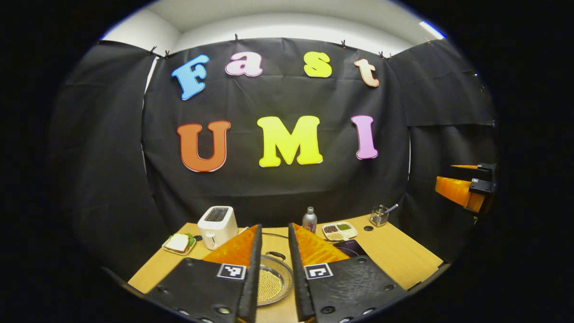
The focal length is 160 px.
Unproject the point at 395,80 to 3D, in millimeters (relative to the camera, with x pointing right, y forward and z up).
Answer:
(747, 697, 616)

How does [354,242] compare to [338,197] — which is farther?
[338,197]

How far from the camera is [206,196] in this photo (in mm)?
743

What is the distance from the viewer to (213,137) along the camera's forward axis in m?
0.726

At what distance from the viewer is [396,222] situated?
77.9 cm

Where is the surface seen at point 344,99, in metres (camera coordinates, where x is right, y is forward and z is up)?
(0.341, 0.786, 0.411)

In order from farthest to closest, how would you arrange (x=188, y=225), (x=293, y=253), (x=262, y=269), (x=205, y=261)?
(x=188, y=225)
(x=262, y=269)
(x=293, y=253)
(x=205, y=261)

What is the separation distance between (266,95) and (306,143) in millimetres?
364

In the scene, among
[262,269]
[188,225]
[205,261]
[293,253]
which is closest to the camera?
[205,261]

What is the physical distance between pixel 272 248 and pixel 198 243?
0.355m

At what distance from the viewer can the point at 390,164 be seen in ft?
2.590

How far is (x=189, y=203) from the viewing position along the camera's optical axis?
731 millimetres

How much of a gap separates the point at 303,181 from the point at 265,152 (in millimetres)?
269

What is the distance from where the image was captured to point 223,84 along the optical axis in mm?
699

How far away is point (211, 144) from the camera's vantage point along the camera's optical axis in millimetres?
731

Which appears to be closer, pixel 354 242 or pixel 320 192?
pixel 354 242

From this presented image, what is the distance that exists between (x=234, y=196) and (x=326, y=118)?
0.700 m

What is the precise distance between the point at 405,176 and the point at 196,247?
4.181 ft

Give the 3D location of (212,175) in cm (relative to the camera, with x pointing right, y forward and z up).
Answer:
(-39.6, 73.7, -8.7)

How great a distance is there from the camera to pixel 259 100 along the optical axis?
74.3cm

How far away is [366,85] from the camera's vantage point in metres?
0.755

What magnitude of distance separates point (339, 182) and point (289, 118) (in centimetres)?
49.1
